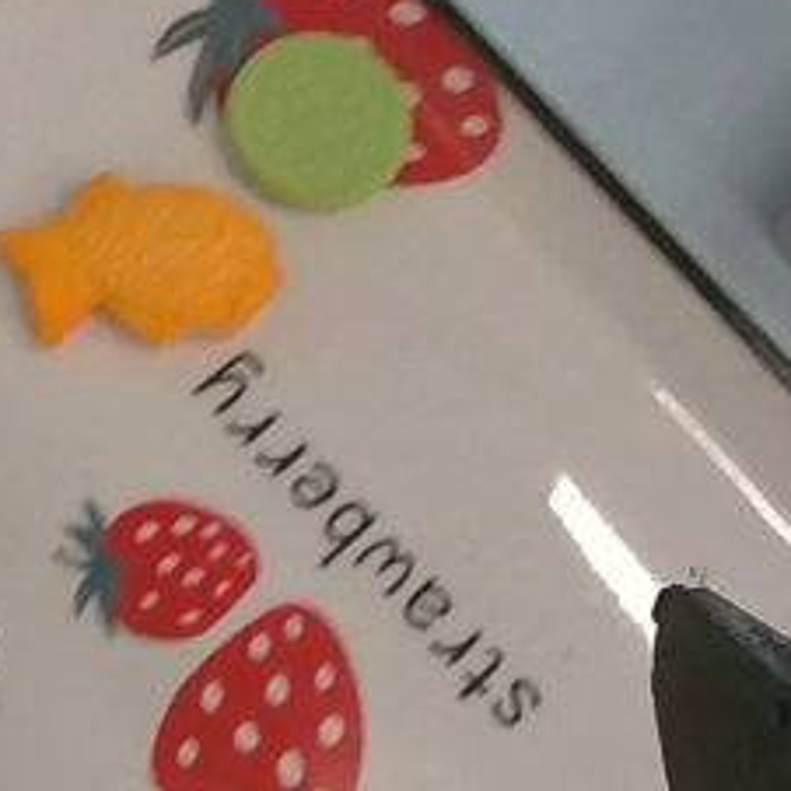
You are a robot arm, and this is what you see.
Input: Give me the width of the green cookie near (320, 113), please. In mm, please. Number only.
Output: 45
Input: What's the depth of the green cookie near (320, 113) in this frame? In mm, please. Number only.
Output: 327
